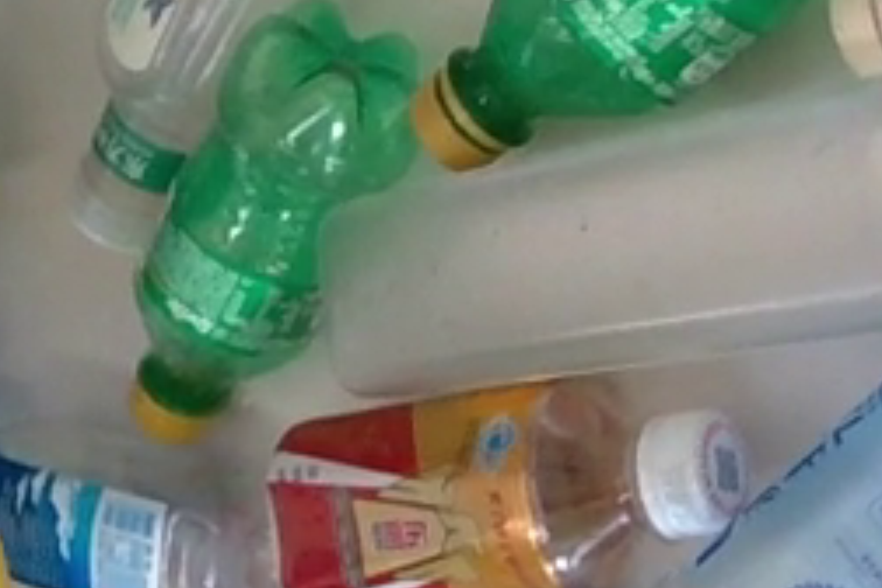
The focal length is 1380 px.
Q1. The white cap at (694, 467): how wide? Give it in centimetres. A rough figure will do. Tell me briefly.
A1. It measures about 3 cm.

Q2. Who's closer to the camera, the green bottle at (313, 106) or the white cap at (694, 467)? Tell me briefly.
A2. It looks like the white cap is nearer.

Q3. How far apart are the white cap at (694, 467) and the green bottle at (313, 106) in real space, point to point? Give it in centimetres. A rough figure will do. Tell me briefly.
A3. They're about 14 cm apart.

